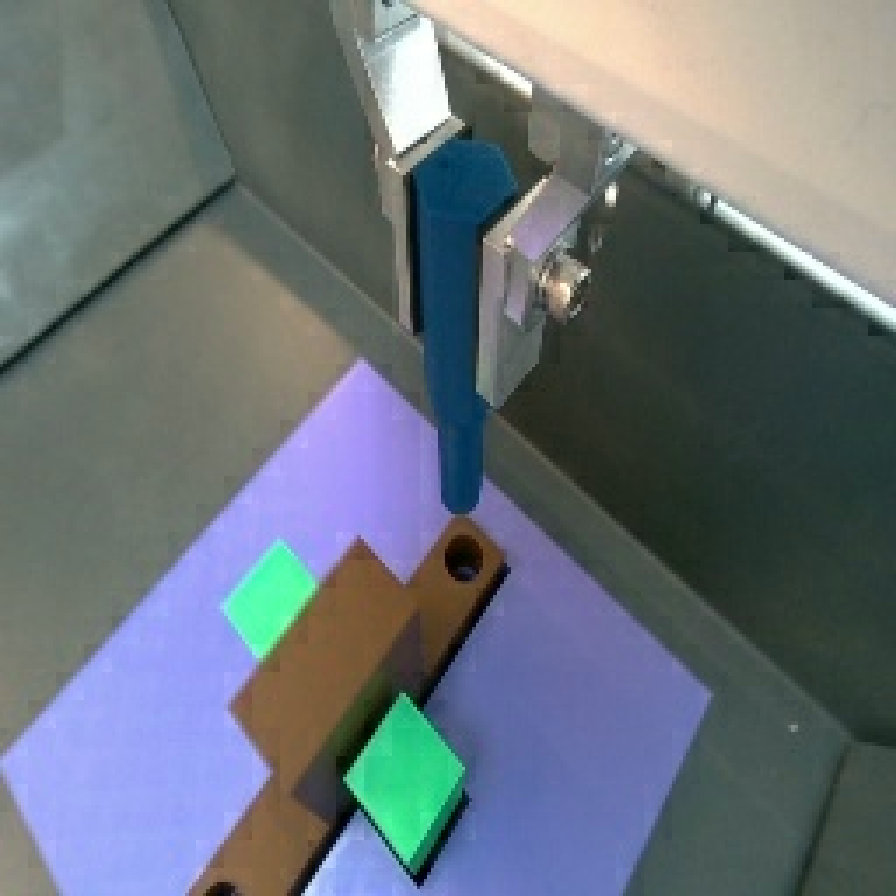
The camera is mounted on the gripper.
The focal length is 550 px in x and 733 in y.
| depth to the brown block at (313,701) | 17.3 cm |
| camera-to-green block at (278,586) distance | 21.6 cm |
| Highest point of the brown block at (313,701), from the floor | 13.3 cm |
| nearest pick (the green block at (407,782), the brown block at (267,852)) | The green block |
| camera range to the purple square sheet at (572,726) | 24.5 cm |
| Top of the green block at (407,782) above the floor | 10.7 cm |
